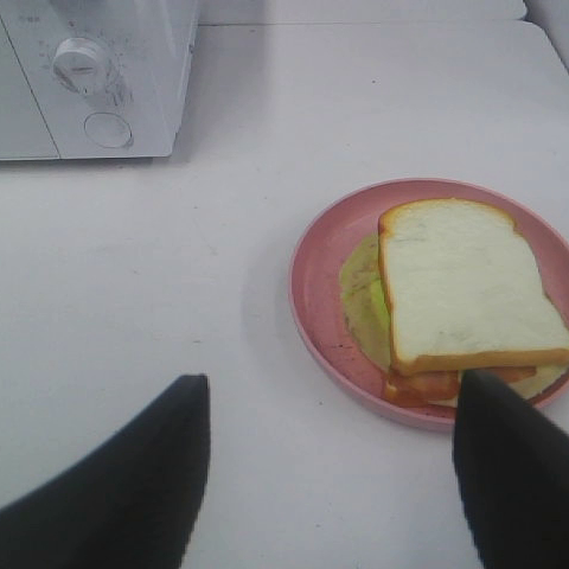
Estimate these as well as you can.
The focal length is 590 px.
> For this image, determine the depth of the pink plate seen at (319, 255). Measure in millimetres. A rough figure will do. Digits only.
443
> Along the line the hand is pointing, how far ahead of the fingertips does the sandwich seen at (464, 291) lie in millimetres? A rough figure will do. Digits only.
239
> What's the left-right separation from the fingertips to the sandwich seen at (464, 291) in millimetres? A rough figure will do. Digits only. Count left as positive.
-88
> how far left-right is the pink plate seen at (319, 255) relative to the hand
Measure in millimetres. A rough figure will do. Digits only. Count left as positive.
+3
